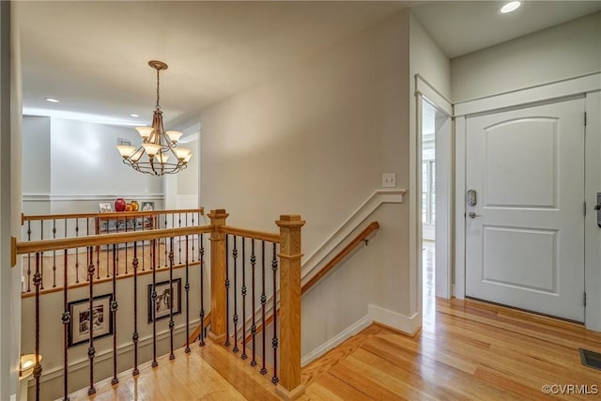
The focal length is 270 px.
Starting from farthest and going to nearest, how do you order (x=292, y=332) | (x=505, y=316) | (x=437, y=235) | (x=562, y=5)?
(x=437, y=235), (x=505, y=316), (x=562, y=5), (x=292, y=332)

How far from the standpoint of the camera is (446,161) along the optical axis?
292 cm

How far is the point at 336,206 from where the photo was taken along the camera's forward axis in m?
2.65

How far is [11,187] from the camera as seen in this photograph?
144 centimetres

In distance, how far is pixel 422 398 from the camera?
1496mm

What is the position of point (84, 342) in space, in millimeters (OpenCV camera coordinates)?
(-2824, 1850, 3545)

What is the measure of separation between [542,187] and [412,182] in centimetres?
130

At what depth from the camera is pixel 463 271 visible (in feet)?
9.41

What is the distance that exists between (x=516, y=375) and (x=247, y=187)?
3.25 meters

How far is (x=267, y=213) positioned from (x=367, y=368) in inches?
84.5

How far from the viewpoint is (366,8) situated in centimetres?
216

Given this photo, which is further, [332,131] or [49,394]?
[49,394]

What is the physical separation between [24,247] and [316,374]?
5.77 ft

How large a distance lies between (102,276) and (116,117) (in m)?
3.06

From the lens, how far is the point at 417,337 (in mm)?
2117

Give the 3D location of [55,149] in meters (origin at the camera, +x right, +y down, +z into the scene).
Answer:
(-4.66, -0.97, 5.18)

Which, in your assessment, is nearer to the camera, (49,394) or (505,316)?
(505,316)

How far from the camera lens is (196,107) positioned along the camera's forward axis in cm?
461

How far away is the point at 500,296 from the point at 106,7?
4274 mm

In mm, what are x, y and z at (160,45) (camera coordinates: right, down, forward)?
(-1364, -1505, 2639)

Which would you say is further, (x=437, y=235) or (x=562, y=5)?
(x=437, y=235)

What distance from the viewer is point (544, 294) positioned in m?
2.44

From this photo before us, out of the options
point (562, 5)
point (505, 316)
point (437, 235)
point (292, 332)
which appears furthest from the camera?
point (437, 235)
